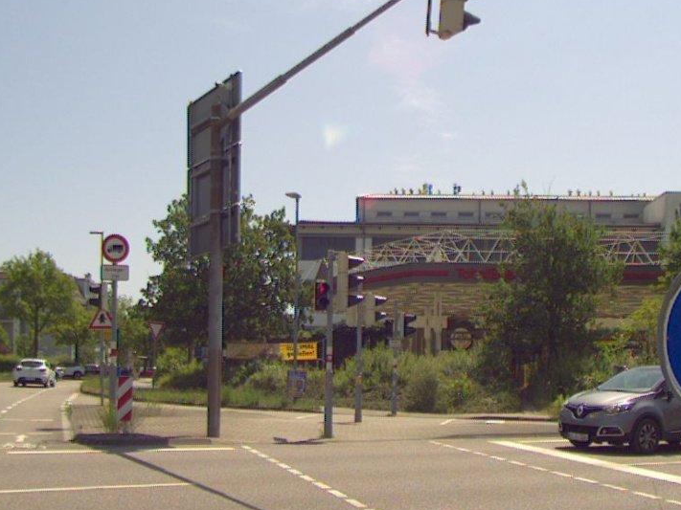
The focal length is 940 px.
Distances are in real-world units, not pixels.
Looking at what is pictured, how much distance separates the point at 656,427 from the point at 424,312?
38834 millimetres

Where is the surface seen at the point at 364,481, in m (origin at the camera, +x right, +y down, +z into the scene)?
(0.28, 2.58, 10.95)

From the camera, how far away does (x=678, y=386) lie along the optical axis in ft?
13.1

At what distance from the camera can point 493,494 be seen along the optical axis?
1014cm

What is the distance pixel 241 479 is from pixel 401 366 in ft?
80.8

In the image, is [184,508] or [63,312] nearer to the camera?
[184,508]

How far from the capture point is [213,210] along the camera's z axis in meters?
17.7

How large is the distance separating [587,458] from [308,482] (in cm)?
536

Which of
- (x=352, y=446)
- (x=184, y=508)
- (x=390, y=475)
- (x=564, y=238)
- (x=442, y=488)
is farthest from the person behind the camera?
(x=564, y=238)

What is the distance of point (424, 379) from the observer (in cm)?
3236

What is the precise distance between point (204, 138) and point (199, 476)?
31.7ft

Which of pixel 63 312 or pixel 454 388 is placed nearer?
pixel 454 388

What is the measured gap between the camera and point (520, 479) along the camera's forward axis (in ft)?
37.9

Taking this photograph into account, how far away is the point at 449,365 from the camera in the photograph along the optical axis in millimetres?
36390

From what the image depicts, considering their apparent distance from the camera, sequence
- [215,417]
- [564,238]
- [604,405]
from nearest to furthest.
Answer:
[604,405] < [215,417] < [564,238]

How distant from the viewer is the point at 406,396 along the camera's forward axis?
32302 mm

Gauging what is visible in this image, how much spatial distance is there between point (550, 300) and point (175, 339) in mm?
18588

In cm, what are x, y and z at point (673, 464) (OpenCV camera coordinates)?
(491, 296, 1373)

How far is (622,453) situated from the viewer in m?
15.3

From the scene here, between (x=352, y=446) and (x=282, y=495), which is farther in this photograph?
(x=352, y=446)

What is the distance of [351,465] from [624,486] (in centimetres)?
357

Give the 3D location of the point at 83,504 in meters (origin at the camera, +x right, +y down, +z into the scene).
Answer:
(-2.44, 2.28, 8.74)

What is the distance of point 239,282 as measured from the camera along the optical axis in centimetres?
4096
